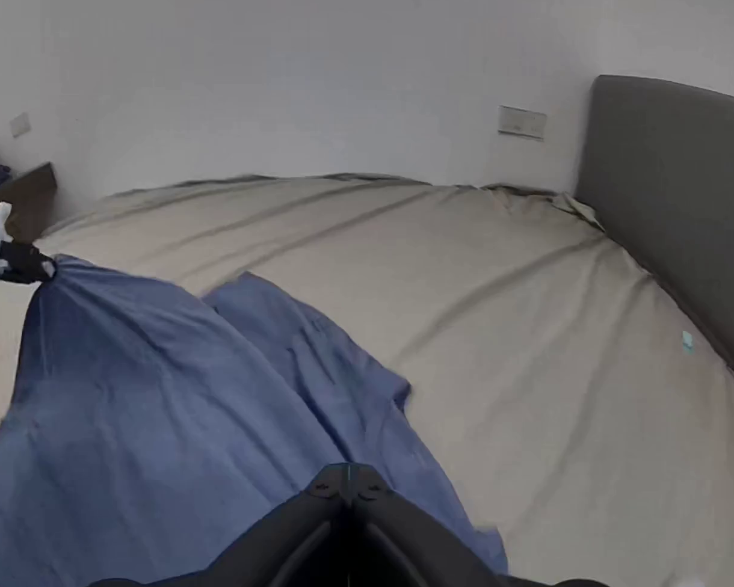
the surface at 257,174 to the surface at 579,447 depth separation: 847 mm
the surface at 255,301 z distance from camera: 506 mm
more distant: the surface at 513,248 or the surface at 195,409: the surface at 513,248
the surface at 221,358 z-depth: 386 mm
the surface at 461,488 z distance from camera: 294 mm
